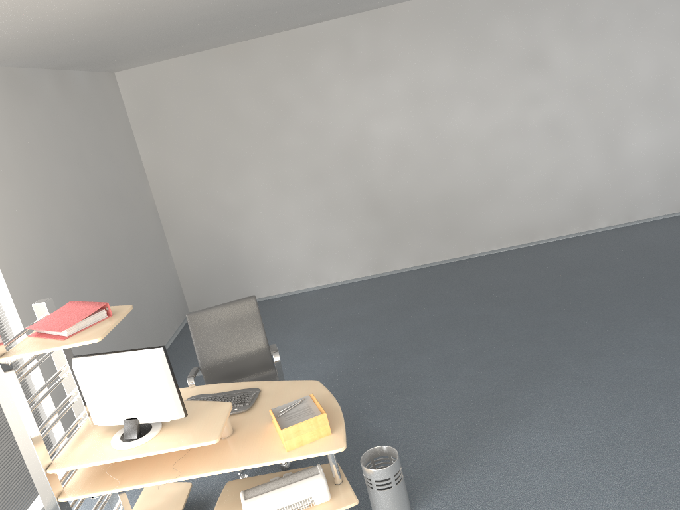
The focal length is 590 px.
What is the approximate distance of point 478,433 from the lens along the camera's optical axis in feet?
12.3

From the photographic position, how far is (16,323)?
4.14 meters

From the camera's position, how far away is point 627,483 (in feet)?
10.0

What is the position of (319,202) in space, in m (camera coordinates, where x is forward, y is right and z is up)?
(6.99, -0.24, 0.63)

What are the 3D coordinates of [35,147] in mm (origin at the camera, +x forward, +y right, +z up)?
(4765, -2464, 868)

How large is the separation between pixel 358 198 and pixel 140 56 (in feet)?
9.16

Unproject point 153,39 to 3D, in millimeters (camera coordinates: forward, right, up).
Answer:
(4937, -1562, 1806)

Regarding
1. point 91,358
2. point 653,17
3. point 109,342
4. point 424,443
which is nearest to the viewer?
point 91,358

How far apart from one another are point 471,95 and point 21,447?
219 inches

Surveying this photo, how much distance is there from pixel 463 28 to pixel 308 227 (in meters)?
2.82

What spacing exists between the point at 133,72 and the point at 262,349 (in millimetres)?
4172

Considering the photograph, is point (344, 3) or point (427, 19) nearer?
point (344, 3)

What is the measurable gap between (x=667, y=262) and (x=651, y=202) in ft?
4.89

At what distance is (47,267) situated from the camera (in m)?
4.58

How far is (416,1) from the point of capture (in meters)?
6.36

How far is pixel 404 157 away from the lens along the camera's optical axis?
6816 millimetres

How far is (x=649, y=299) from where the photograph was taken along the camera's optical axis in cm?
500

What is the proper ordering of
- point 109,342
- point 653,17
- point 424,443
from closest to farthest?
point 424,443 < point 109,342 < point 653,17

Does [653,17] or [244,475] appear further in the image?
[653,17]

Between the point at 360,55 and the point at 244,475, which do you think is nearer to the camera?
the point at 244,475

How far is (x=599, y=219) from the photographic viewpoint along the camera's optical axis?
6.96 metres

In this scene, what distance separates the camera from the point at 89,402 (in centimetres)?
290

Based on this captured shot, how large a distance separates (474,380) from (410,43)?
388cm
